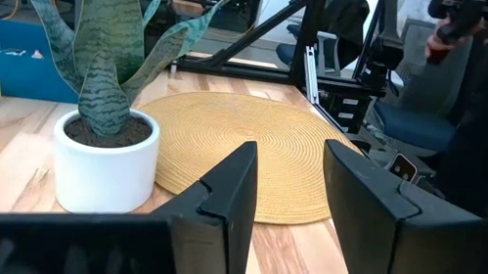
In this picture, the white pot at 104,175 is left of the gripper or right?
Left, judging by the image.
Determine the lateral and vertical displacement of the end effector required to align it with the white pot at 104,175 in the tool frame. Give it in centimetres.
It's 15.5 cm to the left and 10.4 cm down in the gripper's frame.
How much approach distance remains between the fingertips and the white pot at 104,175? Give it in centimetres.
Roughly 14.6 cm.
